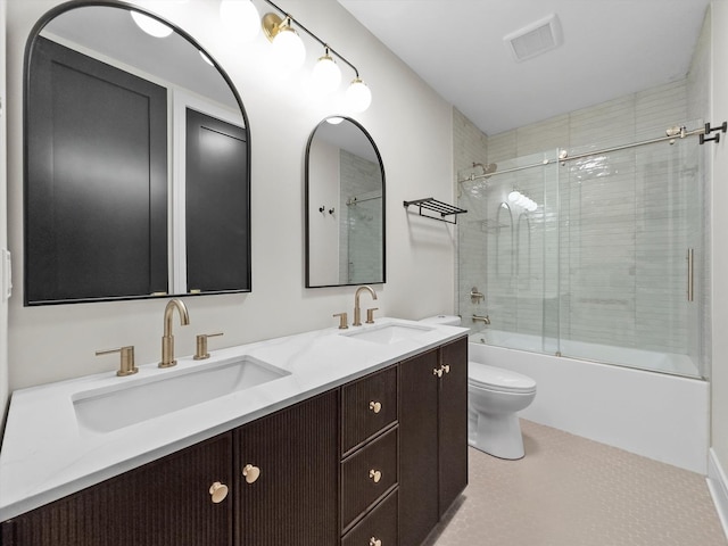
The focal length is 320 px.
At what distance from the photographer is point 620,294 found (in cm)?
247

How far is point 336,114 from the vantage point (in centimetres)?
167

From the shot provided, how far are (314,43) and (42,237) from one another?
4.60 ft

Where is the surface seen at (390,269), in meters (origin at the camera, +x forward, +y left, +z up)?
(2.03, -0.17, 0.03)

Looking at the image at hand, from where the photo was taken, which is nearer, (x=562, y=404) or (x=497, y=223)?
(x=562, y=404)

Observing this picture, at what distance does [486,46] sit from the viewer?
205 centimetres

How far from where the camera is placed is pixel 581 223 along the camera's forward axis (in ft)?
8.59

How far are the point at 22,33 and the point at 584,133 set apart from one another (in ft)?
11.7

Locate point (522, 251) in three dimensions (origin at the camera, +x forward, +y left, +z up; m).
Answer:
(2.79, -1.39, 0.18)

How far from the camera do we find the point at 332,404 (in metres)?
0.87

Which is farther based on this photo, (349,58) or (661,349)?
(661,349)

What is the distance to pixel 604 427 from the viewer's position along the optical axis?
81.2 inches

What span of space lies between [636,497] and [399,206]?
197cm

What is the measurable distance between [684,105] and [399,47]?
2.22m

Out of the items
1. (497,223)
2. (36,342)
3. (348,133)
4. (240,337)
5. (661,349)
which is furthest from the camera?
(497,223)

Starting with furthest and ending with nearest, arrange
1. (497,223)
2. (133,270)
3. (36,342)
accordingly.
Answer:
1. (497,223)
2. (133,270)
3. (36,342)

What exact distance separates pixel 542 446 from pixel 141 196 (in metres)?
2.49

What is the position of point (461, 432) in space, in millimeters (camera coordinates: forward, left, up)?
(1506, -461, -758)

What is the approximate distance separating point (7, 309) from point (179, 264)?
415 millimetres

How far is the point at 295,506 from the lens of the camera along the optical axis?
2.53ft

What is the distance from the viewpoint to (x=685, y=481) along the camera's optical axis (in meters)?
1.66

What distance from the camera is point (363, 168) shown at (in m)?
1.84

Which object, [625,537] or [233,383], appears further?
[625,537]
